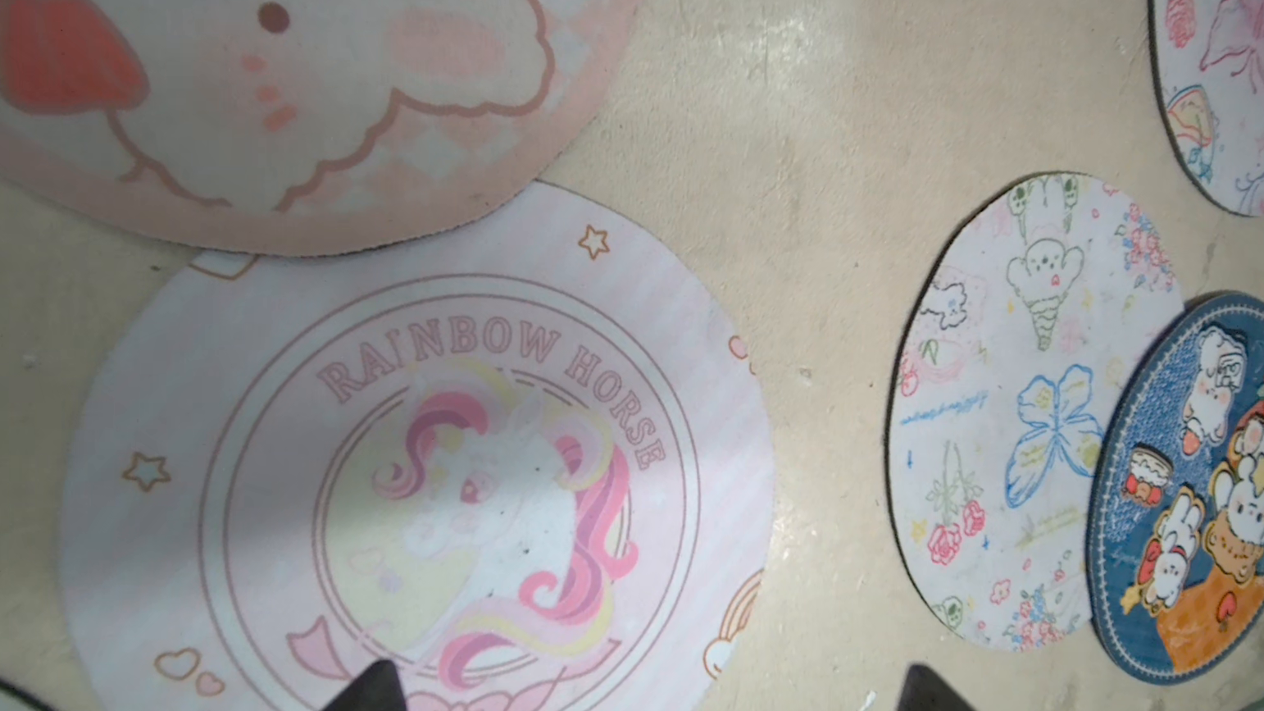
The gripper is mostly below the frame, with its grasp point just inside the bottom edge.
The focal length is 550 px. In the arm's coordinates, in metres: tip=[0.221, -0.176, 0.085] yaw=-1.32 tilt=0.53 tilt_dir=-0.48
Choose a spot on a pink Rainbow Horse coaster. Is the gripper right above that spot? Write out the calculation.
Pink Rainbow Horse coaster: pixel (431, 455)
Where the gripper would land: (586, 547)
Error right in the picture ≈ -0.040 m
Error up in the picture ≈ 0.029 m
Picture right, in the arm's axes = (cos(yaw), sin(yaw)) = (cos(-1.32), sin(-1.32)) = (0.248, -0.969)
Picture up, in the arm's axes = (-sin(yaw), cos(yaw)) = (0.969, 0.248)
Move = error right × picture right + error up × picture up = -0.040 × (0.248, -0.969) + 0.029 × (0.969, 0.248) = (0.018, 0.046) m
Target = tip + move = (0.221, -0.176) + (0.018, 0.046) = (0.239, -0.130) m
Length of the move = √(0.018² + 0.046²) = 0.049 m
Lined up (within 0.02 m)? 0.049 ≥ 0.02, so no
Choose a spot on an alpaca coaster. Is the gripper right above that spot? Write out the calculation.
Alpaca coaster: pixel (1191, 544)
Where the gripper would land: (586, 547)
Error right in the picture ≈ 0.294 m
Error up in the picture ≈ -0.039 m
Picture right, in the arm's axes = (cos(yaw), sin(yaw)) = (cos(-1.32), sin(-1.32)) = (0.248, -0.969)
Picture up, in the arm's axes = (-sin(yaw), cos(yaw)) = (0.969, 0.248)
Move = error right × picture right + error up × picture up = 0.294 × (0.248, -0.969) + (-0.039) × (0.969, 0.248) = (0.035, -0.295) m
Target = tip + move = (0.221, -0.176) + (0.035, -0.295) = (0.256, -0.471) m
Length of the move = √(0.035² + (-0.295)²) = 0.297 m
Lined up (within 0.02 m)? 0.297 ≥ 0.02, so no
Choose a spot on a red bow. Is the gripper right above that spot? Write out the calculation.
Red bow: pixel (65, 66)
Where the gripper would land: (586, 547)
Error right in the picture ≈ -0.105 m
Error up in the picture ≈ 0.110 m
Picture right, in the arm's axes = (cos(yaw), sin(yaw)) = (cos(-1.32), sin(-1.32)) = (0.248, -0.969)
Picture up, in the arm's axes = (-sin(yaw), cos(yaw)) = (0.969, 0.248)
Move = error right × picture right + error up × picture up = -0.105 × (0.248, -0.969) + 0.110 × (0.969, 0.248) = (0.081, 0.129) m
Target = tip + move = (0.221, -0.176) + (0.081, 0.129) = (0.302, -0.047) m
Length of the move = √(0.081² + 0.129²) = 0.152 m
Lined up (within 0.02 m)? 0.152 ≥ 0.02, so no
